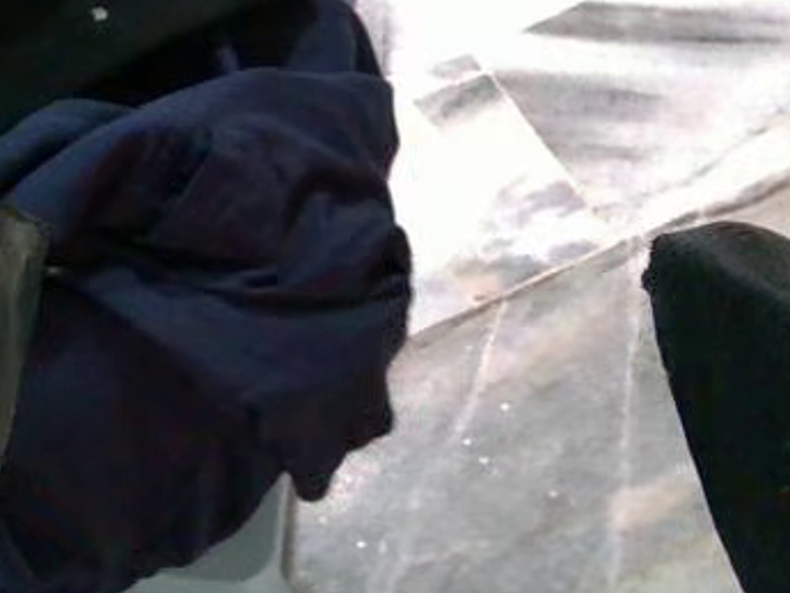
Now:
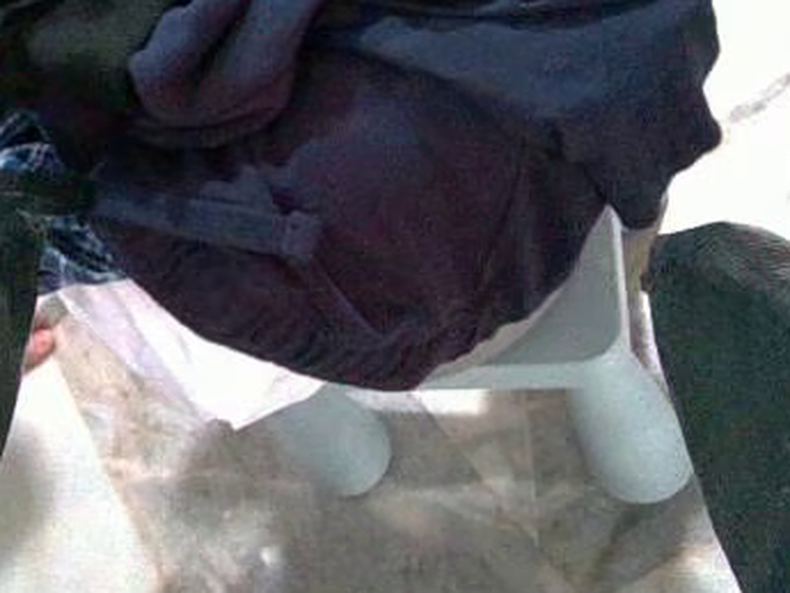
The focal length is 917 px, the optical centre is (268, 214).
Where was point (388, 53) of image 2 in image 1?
[112, 304]
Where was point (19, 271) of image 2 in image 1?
on the gripper
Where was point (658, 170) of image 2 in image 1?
[335, 453]
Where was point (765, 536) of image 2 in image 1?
on the gripper
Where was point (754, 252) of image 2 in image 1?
on the gripper
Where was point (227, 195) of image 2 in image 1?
out of view
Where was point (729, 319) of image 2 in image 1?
on the gripper
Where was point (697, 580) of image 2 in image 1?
out of view
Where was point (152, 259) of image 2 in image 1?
out of view
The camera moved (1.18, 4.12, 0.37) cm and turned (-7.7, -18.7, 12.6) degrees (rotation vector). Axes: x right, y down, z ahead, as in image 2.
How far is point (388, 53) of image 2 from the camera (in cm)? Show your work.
Match in image 1: (112, 304)
Lens distortion: small
Without the rotation = (112, 304) rotated by (7.7, 18.7, -12.6) degrees = (422, 179)
Disparity in y = 179 − 53 = 126 px
Pixels from centre = 179 − 214 = -35 px
Depth = (focal length × move down − pixels from centre × move ahead) / disparity = (917 × 4.12 − (-35) × 0.37) / 126 = (3778.04 − (-12.95)) / 126 = 3790.99 / 126 = 30.1 cm
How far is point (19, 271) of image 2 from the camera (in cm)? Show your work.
Match in image 1: it moves with the camera, so can't triangulate
Depth by eye ≈ 9.4 cm
